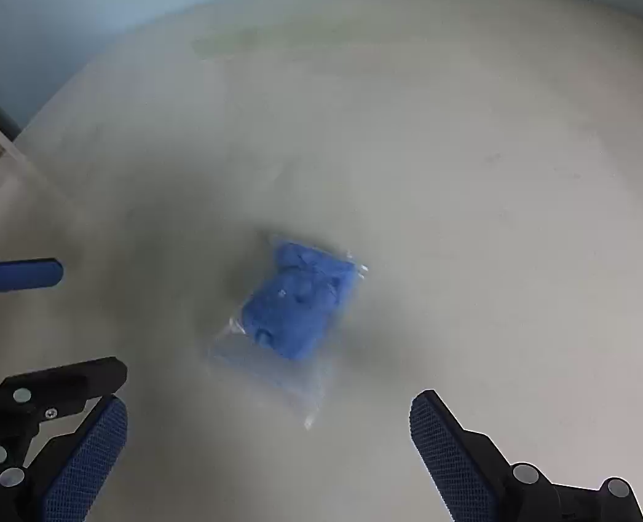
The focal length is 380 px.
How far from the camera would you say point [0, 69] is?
Its depth is about 884 millimetres.
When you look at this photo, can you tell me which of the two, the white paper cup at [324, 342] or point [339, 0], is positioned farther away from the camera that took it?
I can't spot any white paper cup.
